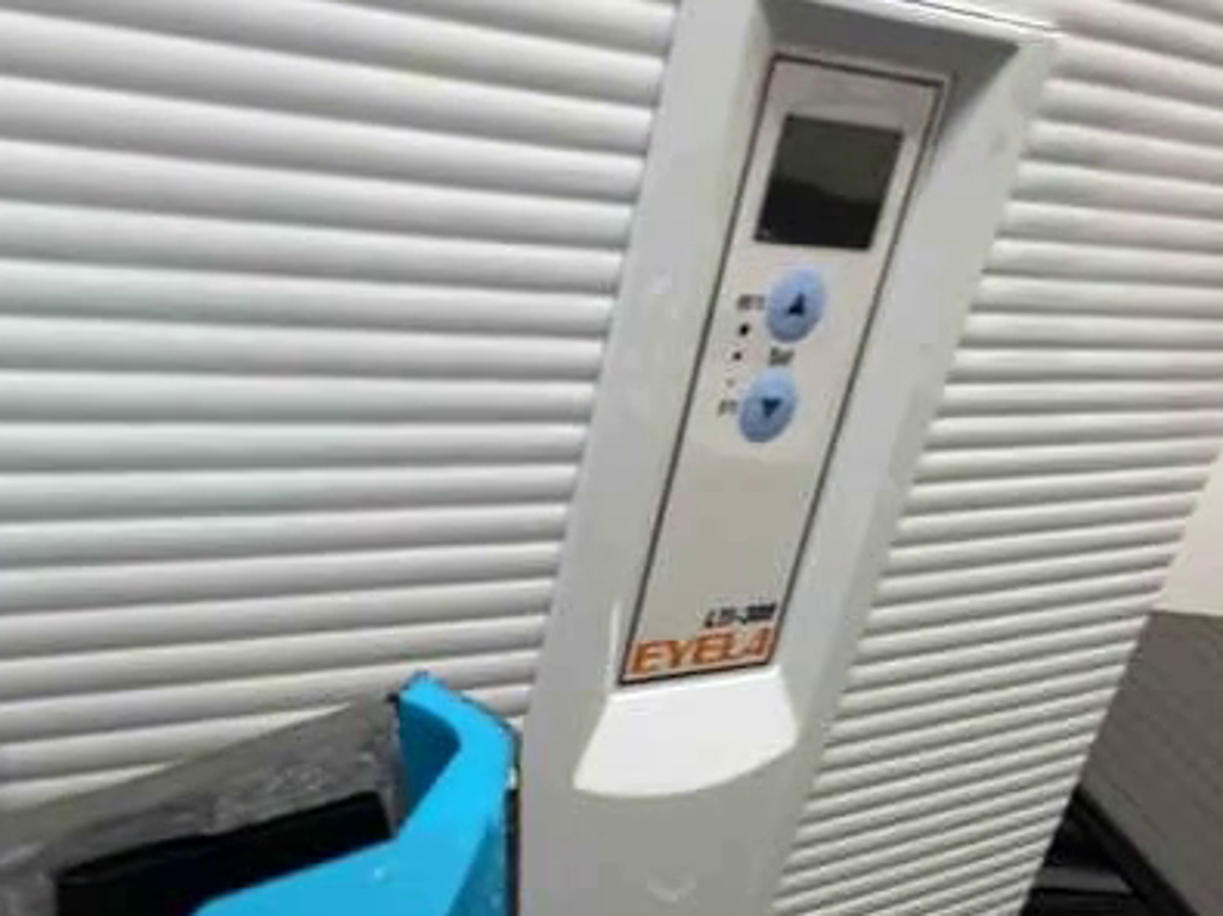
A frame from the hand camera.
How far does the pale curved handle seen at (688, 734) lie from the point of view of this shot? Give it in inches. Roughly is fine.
11in

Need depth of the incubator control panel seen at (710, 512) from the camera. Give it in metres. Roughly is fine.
0.25m

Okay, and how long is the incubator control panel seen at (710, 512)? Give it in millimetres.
113mm

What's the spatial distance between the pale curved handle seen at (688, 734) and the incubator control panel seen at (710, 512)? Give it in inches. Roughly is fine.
2in

